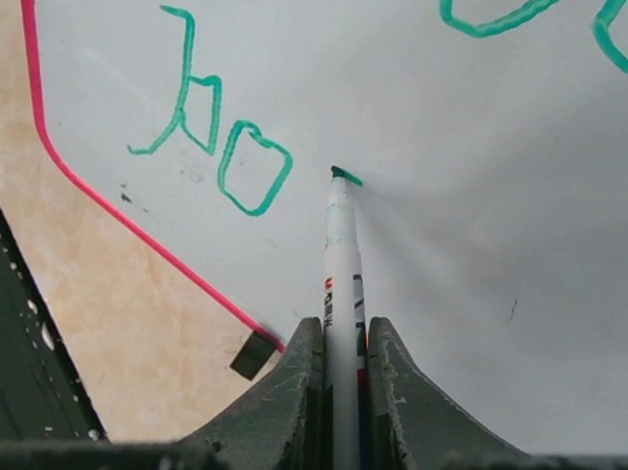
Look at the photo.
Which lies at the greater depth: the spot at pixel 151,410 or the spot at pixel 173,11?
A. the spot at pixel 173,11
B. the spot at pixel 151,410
B
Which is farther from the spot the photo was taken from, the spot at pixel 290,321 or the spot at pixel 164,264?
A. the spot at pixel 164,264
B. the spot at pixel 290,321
A
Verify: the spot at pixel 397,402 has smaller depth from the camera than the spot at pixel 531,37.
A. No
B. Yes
B
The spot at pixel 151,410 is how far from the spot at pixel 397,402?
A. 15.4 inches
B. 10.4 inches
B
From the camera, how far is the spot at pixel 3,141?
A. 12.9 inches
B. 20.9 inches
A
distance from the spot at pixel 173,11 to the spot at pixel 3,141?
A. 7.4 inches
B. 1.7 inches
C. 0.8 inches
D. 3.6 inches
A
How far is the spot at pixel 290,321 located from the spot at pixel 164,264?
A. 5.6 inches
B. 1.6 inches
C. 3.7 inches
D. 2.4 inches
C
